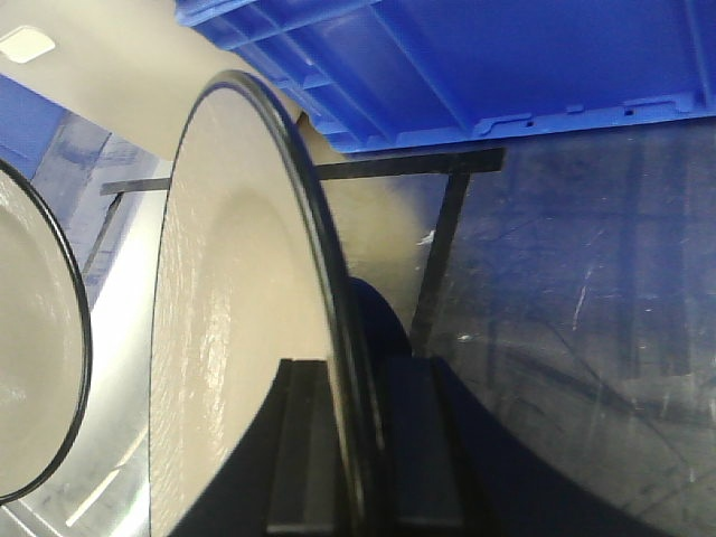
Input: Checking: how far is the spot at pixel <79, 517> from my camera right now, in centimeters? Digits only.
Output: 46.5
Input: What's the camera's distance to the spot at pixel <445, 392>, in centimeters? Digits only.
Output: 9.9
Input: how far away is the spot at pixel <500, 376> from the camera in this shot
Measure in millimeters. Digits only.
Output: 304
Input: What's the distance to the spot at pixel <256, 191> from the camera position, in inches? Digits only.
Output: 6.8
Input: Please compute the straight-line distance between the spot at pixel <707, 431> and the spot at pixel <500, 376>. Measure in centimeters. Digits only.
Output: 9.7
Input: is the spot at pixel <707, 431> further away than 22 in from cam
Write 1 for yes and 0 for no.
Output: 0
